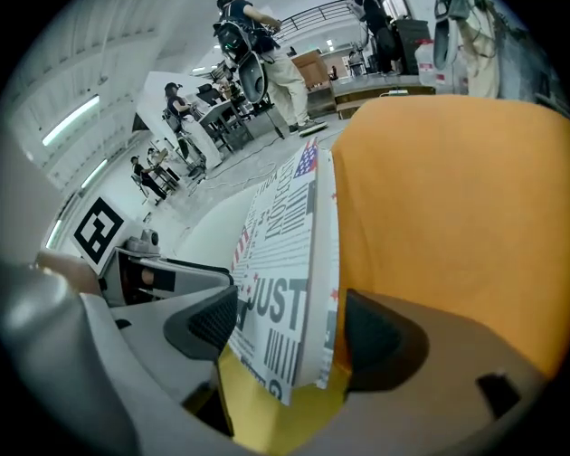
**Need to know the nearer one: the surface at (183, 214) or the surface at (295, 100). Reply in plain English.**
It looks like the surface at (295, 100) is nearer.

**What's farther from the viewpoint: the surface at (175, 218) or the surface at (213, 224)? Reply in plain English.**
The surface at (175, 218) is the farther one.

**dist the surface at (295, 100) to the surface at (237, 150)? Reply in plain English.**
They're about 1.38m apart.

**Quick one: the surface at (196, 172) or the surface at (267, 158), which is farther out from the camera? Reply in plain English.**
Probably the surface at (196, 172).

**How far is the surface at (175, 218) away from the surface at (183, 214)? Reply in plain English.**
Looks like 0.26m.

**what is distance between the surface at (267, 158) and the surface at (196, 172)
Reply in plain English.**
Roughly 2.23m.

**How far is the surface at (237, 150) from where the picture was taken? Reply in plain English.**
Roughly 1.98m from the viewpoint.

